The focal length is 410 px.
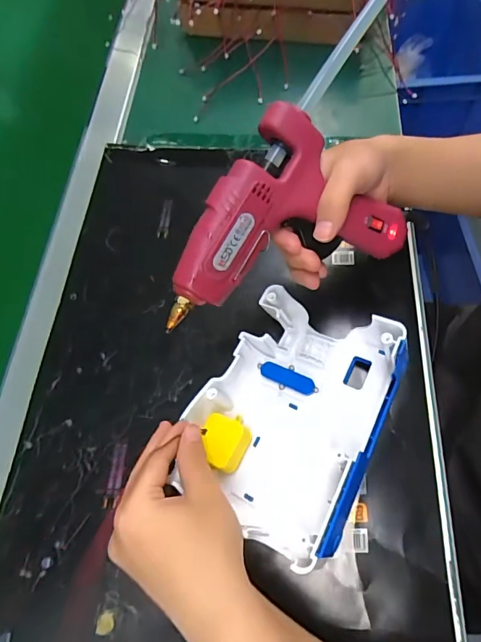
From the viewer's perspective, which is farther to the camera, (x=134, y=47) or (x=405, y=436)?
(x=134, y=47)

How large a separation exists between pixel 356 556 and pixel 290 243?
9.80 inches

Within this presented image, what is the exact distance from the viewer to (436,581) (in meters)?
0.324

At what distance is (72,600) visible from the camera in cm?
37.0

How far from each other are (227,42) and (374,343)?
0.424 metres

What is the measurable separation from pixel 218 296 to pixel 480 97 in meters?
0.804

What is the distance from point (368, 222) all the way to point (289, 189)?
0.238ft

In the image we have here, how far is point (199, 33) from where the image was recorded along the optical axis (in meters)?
0.547

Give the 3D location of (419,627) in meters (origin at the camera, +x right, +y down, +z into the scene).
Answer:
(0.138, 0.223, 0.317)

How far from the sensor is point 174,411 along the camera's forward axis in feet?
1.288

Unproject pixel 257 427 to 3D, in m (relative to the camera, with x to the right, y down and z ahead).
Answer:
(0.021, 0.084, 0.363)

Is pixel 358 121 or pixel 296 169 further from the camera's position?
pixel 358 121

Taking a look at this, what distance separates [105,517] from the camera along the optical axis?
0.384 metres

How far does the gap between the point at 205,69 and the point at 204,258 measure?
0.408 metres

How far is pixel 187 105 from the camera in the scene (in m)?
0.533

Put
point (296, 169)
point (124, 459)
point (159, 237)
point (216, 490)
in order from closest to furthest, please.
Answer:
point (296, 169) < point (216, 490) < point (124, 459) < point (159, 237)

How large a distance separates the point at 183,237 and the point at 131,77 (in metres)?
0.272

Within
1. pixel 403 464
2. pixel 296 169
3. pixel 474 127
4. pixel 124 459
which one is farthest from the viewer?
pixel 474 127

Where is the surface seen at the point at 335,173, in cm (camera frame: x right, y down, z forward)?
(6.9, -10.7, 26.9)

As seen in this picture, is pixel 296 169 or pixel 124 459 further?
pixel 124 459

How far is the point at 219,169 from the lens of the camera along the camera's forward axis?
487 mm

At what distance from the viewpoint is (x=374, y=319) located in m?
0.328

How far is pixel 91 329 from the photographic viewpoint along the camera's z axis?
0.427 meters
